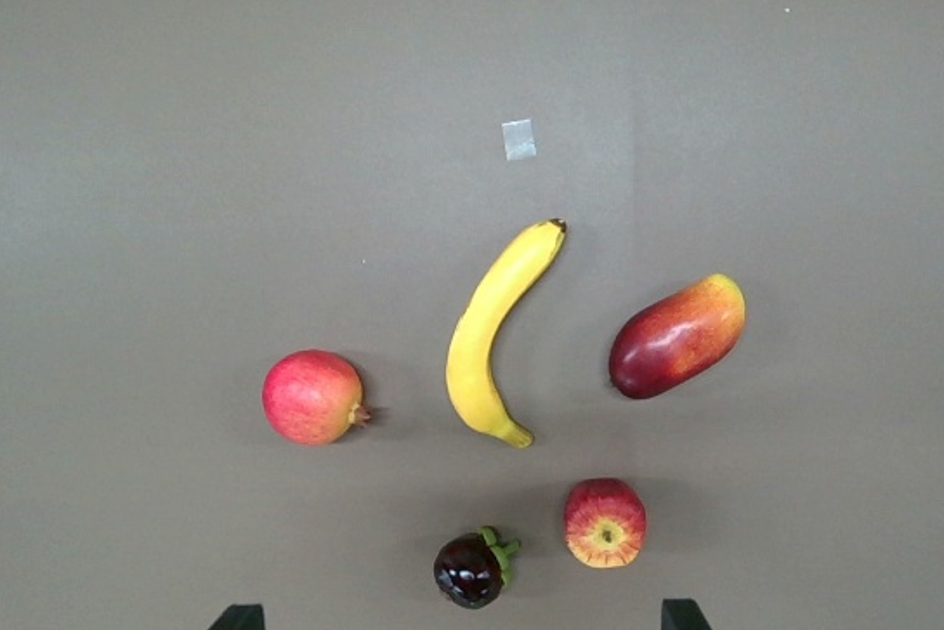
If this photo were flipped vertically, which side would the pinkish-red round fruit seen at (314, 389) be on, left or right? left
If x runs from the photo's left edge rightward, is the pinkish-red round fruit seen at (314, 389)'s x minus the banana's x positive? no
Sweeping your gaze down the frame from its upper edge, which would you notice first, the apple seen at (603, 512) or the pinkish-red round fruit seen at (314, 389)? the pinkish-red round fruit
